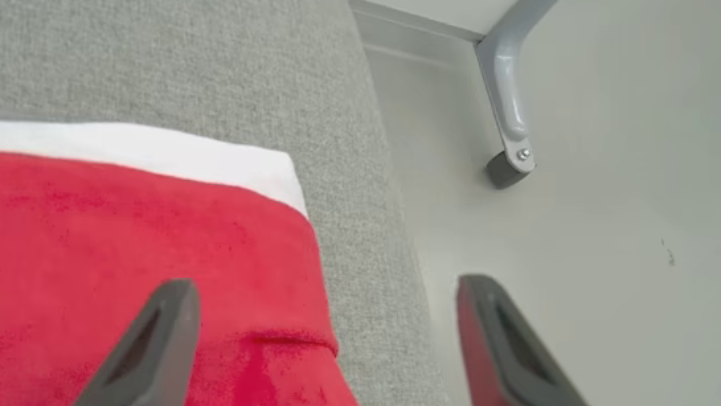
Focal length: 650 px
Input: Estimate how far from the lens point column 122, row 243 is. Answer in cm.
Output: 18.5 cm
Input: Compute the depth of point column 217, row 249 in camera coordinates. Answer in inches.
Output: 7.8 in
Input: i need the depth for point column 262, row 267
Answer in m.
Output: 0.203 m
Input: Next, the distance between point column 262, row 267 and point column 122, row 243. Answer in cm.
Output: 4.3 cm
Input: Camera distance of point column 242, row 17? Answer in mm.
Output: 272 mm
